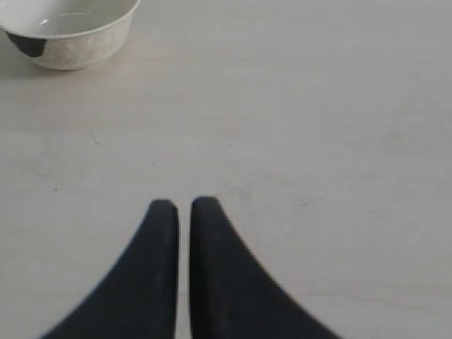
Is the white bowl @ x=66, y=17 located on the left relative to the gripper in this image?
yes
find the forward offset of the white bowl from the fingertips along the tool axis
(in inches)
The forward distance from the fingertips along the approach axis to the white bowl is 15.6in.
